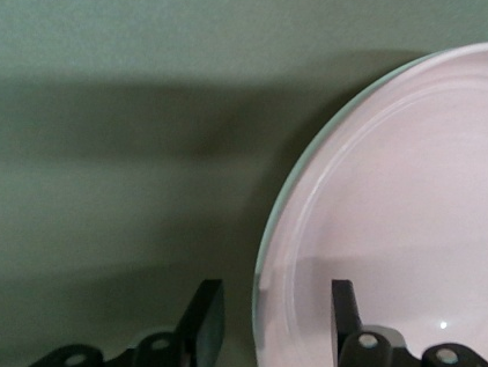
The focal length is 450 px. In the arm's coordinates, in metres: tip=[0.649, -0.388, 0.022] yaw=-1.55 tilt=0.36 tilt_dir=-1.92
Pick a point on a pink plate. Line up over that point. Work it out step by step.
Pink plate: at (468, 189)
Going straight down, the gripper lands at: (268, 289)
Offset right in the picture ≈ 0.101 m
Offset up in the picture ≈ 0.026 m
Picture right, in the arm's axes = (cos(yaw), sin(yaw)) = (cos(-1.55), sin(-1.55)) = (0.021, -1.000)
Picture up, in the arm's axes = (-sin(yaw), cos(yaw)) = (1.000, 0.021)
Move = offset right × picture right + offset up × picture up = 0.101 × (0.021, -1.000) + 0.026 × (1.000, 0.021) = (0.028, -0.100) m
Target = tip + move = (0.649, -0.388) + (0.028, -0.100) = (0.677, -0.488) m
Distance to move = √(0.028² + (-0.100)²) = 0.104 m
Lined up already (within 0.02 m)? 0.104 ≥ 0.02, so no
